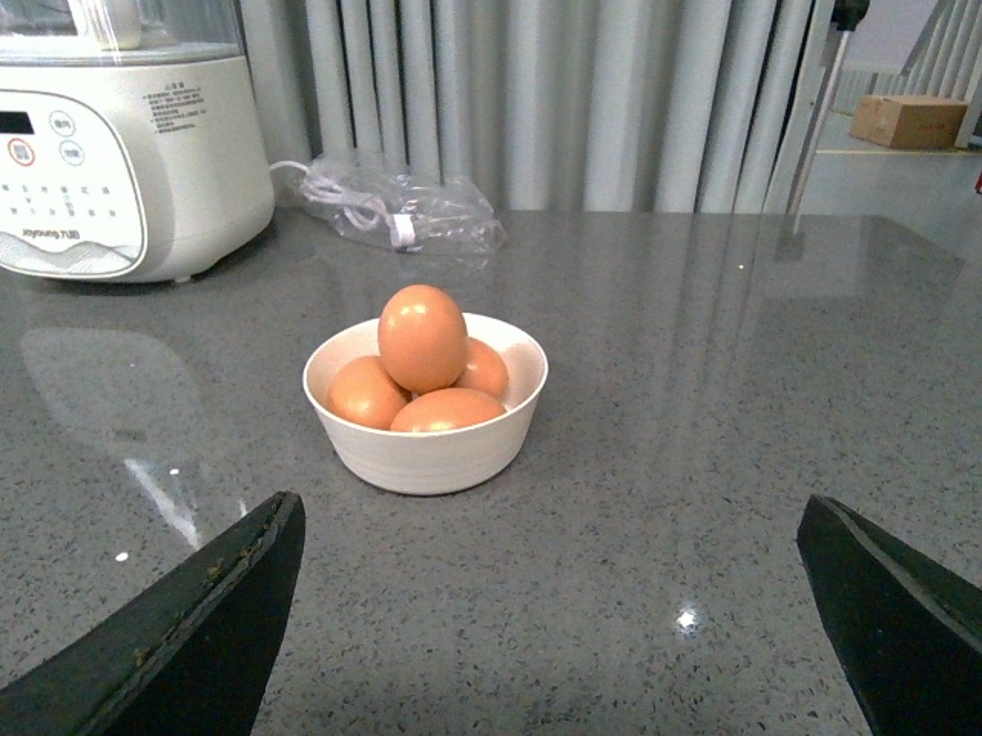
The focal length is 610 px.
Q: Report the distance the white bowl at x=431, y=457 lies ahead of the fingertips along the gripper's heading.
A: 13.1 cm.
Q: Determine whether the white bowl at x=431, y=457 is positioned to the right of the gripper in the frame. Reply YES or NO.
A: NO.
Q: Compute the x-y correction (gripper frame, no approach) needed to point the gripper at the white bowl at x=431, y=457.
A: Left: 3.4 cm, then down: 9.0 cm.
